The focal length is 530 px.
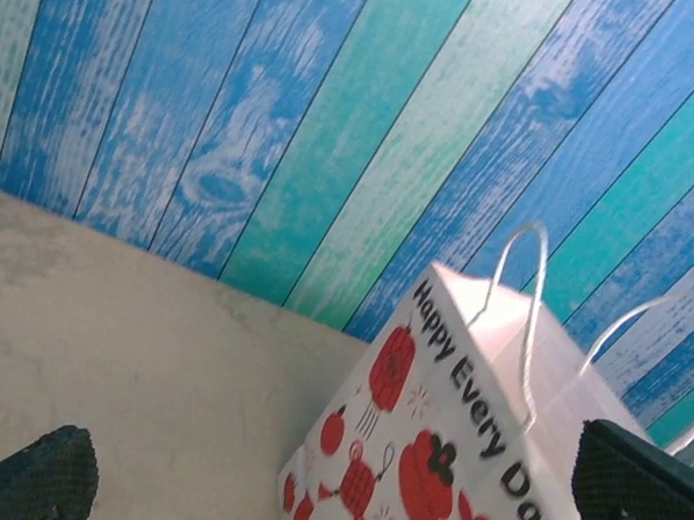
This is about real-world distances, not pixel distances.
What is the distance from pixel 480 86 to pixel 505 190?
0.137 meters

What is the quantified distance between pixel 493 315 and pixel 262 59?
14.35 inches

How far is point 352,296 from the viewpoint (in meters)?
0.731

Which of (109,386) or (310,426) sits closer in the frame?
(109,386)

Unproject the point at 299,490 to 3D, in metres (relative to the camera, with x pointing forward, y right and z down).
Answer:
(0.432, -0.039, 0.190)

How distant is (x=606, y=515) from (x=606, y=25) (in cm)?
62.5

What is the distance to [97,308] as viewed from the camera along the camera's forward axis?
53.3 centimetres

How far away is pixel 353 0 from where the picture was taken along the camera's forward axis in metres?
0.548

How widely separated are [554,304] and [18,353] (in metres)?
0.665

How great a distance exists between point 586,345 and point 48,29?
31.90 inches

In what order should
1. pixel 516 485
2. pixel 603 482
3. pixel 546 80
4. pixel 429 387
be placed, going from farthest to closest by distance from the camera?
pixel 546 80 → pixel 429 387 → pixel 516 485 → pixel 603 482

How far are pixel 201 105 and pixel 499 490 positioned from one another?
495 mm

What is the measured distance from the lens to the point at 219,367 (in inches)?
22.05

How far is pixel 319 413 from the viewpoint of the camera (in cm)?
58.3

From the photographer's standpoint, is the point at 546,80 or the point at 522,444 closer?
the point at 522,444

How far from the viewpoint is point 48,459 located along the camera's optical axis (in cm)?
7.9

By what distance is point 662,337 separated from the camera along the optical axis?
2.660ft

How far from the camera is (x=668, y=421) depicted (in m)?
0.906

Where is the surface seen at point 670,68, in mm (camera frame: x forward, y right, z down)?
(610, 366, -217)

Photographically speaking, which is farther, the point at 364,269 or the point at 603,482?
the point at 364,269

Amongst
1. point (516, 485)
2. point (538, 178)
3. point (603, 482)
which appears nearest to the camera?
point (603, 482)

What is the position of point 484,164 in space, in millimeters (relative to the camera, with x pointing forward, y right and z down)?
(652, 166, -115)

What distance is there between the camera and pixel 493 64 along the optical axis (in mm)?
593
